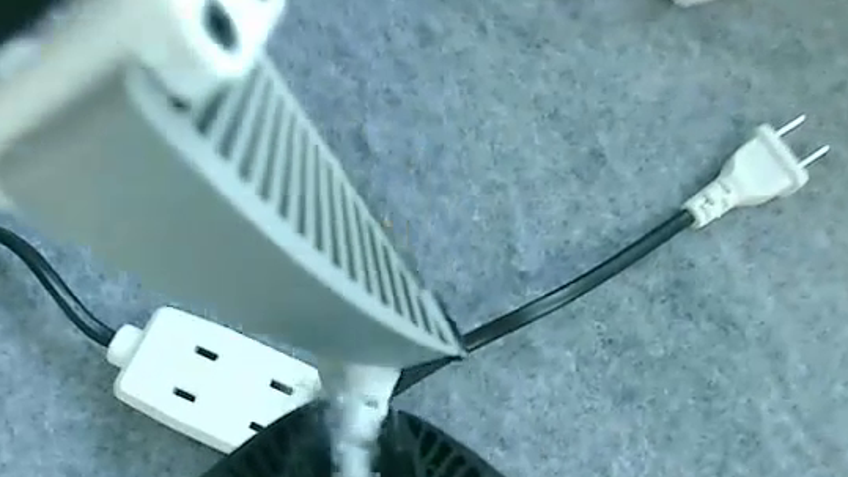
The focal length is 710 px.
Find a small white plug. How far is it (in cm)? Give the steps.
Position in the image: (765, 170)
Edges: (733, 155), (777, 197)
Size in pixels = √((777 - 733)² + (197 - 155)²) = 61 px
Real size ≈ 2.0 cm
Depth = focal length × real size / size in pixels = 710 × 2.0 / 61 = 23.3 cm
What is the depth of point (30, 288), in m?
0.203
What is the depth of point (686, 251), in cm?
23.0
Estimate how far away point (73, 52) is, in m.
0.065
